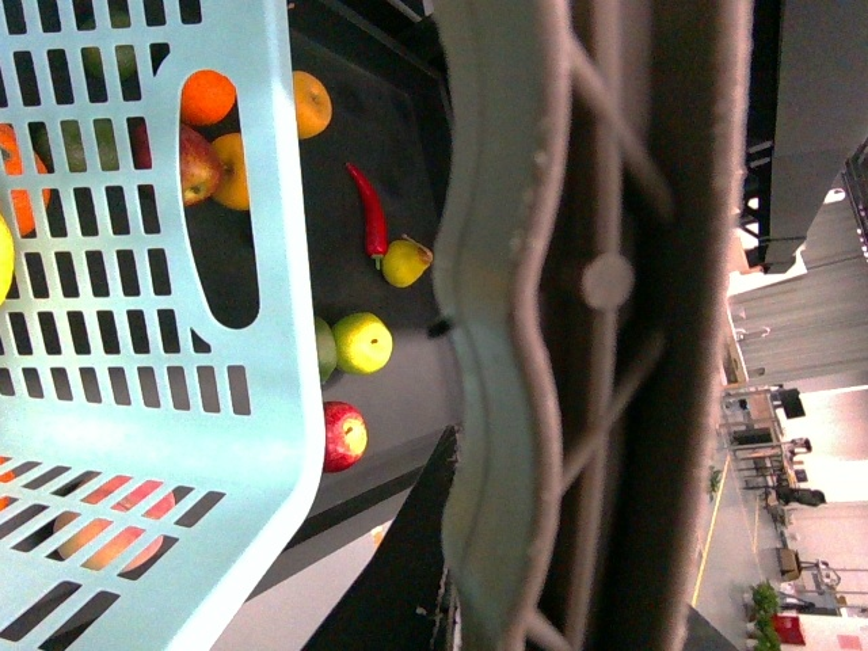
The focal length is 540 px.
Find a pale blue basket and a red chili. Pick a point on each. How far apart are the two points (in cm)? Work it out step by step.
Pale blue basket: at (221, 423), depth ≈ 23.9 cm
Red chili: at (375, 217), depth ≈ 77.6 cm
Difference across the image ≈ 20.5 cm
Depth difference = 77.6 − 23.9 = 53.7 cm
Distance = √(difference across the image² + depth difference²) = √(20.5² + 53.7²) = 57.5 cm
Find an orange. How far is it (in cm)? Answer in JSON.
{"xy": [22, 210], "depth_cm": 23.4}
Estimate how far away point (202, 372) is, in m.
0.264
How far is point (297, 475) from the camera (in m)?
0.231
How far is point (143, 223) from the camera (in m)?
0.246
